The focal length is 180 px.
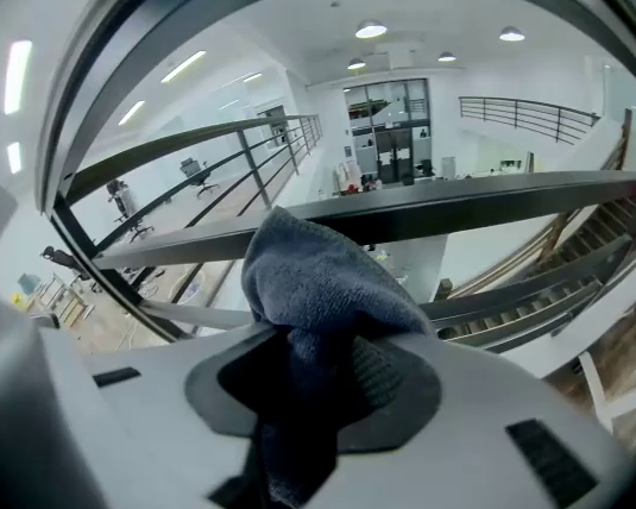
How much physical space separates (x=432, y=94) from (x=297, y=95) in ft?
18.739

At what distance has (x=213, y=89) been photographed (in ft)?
10.578

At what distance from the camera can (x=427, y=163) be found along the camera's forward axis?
701.9 centimetres

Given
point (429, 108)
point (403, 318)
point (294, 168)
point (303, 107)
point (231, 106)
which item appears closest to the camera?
point (403, 318)

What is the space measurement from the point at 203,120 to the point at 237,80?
5.019 feet

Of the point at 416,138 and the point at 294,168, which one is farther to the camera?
the point at 416,138

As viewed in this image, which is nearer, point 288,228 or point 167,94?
point 288,228

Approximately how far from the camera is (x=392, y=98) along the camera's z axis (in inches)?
219.66

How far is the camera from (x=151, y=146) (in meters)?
0.473

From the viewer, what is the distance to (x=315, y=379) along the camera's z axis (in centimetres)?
10.5

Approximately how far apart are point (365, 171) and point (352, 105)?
9.964ft

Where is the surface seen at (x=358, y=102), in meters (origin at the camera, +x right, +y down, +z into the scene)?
(1.778, -6.234, 5.871)

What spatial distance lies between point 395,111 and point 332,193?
4.684m

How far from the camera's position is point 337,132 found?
653.2 centimetres

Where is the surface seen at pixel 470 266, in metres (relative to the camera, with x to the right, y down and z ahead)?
(2.323, 0.255, 2.330)

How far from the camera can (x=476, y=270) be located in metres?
2.354

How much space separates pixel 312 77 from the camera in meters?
4.756

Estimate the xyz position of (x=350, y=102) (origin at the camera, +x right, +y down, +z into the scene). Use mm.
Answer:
(1423, -6235, 5894)

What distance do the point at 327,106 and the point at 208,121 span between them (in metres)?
4.700

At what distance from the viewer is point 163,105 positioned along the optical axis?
10.813 feet

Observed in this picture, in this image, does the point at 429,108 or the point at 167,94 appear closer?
the point at 167,94

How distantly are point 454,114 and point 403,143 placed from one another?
8.457 ft

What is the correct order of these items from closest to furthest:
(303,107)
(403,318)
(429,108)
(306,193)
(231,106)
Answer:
1. (403,318)
2. (306,193)
3. (231,106)
4. (303,107)
5. (429,108)
